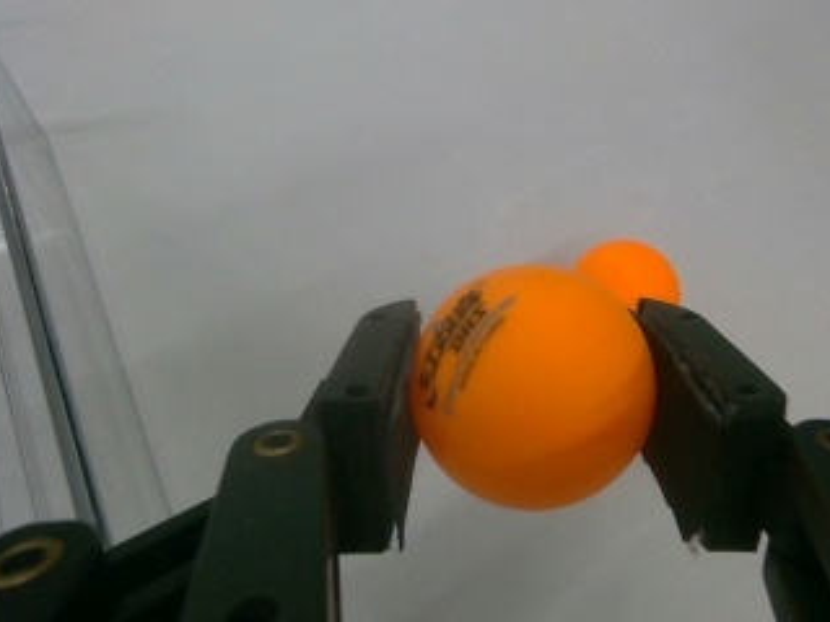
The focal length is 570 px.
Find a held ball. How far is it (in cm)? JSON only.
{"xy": [533, 384], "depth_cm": 7.6}
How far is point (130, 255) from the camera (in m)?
0.19
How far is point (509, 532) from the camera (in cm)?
17.1
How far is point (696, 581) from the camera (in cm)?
17.5
